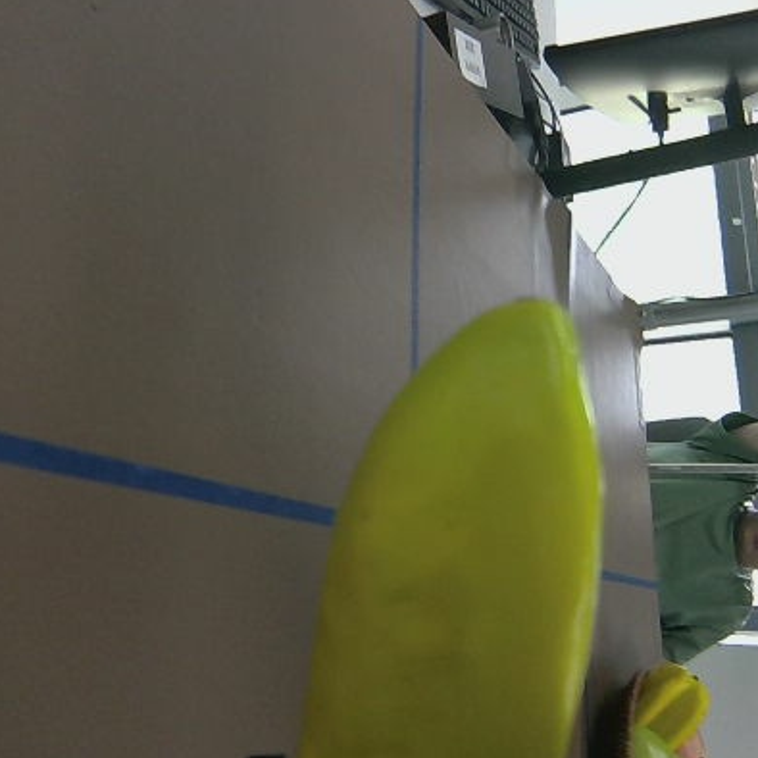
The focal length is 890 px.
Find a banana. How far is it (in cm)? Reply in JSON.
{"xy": [453, 641], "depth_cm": 15.9}
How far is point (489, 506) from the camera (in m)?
0.17
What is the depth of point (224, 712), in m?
0.40
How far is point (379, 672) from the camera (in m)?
0.16
